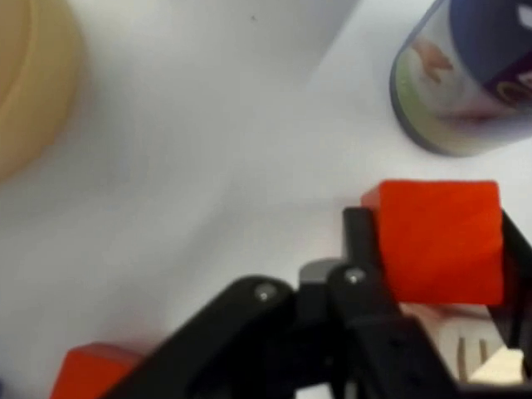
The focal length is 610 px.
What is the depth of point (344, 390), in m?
0.114
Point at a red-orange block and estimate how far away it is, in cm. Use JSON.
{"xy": [436, 216], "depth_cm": 14.9}
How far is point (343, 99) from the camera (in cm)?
21.8
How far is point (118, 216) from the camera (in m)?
0.208
